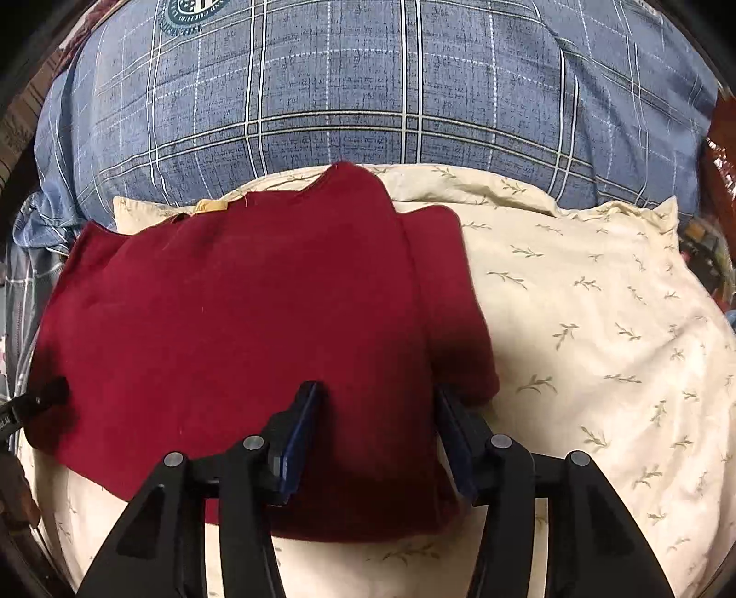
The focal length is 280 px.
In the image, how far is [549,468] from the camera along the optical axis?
0.064 meters

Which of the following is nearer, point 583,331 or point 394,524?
point 394,524

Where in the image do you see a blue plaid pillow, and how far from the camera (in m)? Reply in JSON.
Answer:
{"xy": [368, 92], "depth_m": 0.196}

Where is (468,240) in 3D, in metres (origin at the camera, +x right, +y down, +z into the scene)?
(0.073, -0.055, 0.202)

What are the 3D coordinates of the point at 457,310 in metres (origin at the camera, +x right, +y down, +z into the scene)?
(0.044, -0.002, 0.141)

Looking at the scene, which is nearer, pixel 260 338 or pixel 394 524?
pixel 394 524

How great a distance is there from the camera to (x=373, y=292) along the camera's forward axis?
0.456 ft

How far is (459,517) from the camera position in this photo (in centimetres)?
8.8

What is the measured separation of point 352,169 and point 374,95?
0.271 feet

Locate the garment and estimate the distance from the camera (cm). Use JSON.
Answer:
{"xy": [230, 321], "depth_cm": 13.6}

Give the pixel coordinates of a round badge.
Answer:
[186,13]

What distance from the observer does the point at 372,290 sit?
0.140 metres

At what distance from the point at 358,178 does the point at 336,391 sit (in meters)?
0.156

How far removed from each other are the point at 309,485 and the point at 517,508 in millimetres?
77

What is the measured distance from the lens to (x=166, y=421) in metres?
0.109

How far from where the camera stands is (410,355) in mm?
121

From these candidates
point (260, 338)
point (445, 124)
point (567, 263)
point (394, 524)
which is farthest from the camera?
point (445, 124)

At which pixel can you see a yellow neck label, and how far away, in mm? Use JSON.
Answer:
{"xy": [212, 205], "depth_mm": 217}

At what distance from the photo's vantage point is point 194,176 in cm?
24.7

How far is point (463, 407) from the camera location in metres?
0.094

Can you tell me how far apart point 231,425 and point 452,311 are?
121mm

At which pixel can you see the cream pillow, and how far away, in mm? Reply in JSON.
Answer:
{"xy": [598, 321], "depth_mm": 142}
